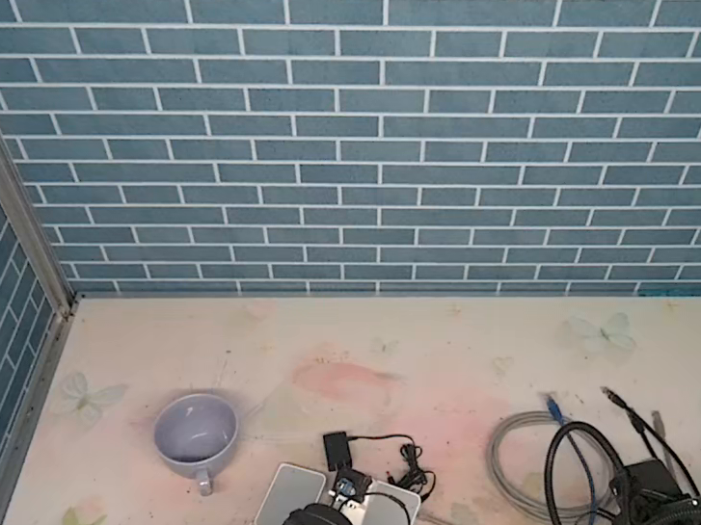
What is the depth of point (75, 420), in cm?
107.7
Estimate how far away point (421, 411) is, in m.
1.089
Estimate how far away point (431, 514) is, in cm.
96.9
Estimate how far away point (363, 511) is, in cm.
77.8
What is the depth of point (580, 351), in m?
1.183
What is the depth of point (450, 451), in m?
1.034
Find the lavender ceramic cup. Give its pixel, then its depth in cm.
(196, 434), 103.4 cm
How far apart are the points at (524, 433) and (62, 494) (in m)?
0.668
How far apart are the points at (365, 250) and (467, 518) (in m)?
0.488
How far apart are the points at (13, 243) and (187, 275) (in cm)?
27.8
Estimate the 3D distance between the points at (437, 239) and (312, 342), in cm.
27.0
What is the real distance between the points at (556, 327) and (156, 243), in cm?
69.5
